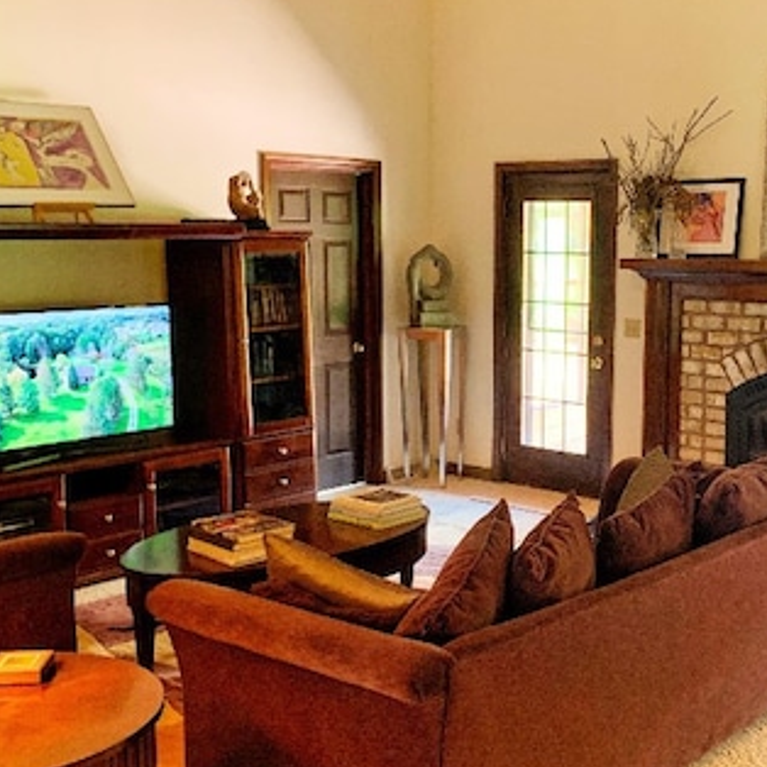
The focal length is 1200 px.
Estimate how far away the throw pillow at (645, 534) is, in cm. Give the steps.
Endpoints: (596, 566), (695, 502)
Physical size: about 33.6 cm
Size in the image = sqrt((695 - 596)^2 + (566 - 502)^2) = 118 px
Distance = focal length * physical size / size in the image = 1200 * 33.6 / 118 = 341.7 cm
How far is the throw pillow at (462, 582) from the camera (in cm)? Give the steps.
Endpoints: (507, 504), (406, 638)
Physical size: about 40.1 cm
Size in the image = sqrt((507 - 406)^2 + (638 - 504)^2) = 168 px
Distance = focal length * physical size / size in the image = 1200 * 40.1 / 168 = 286.4 cm
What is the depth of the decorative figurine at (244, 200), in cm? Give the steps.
Endpoints: (238, 172), (251, 229)
Physical size: about 31.0 cm
Size in the image = sqrt((251 - 238)^2 + (229 - 172)^2) = 58 px
Distance = focal length * physical size / size in the image = 1200 * 31.0 / 58 = 641.4 cm
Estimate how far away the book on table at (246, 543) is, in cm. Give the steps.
Endpoints: (185, 549), (294, 528)
Physical size: about 39.5 cm
Size in the image = sqrt((294 - 185)^2 + (549 - 528)^2) = 111 px
Distance = focal length * physical size / size in the image = 1200 * 39.5 / 111 = 427.0 cm
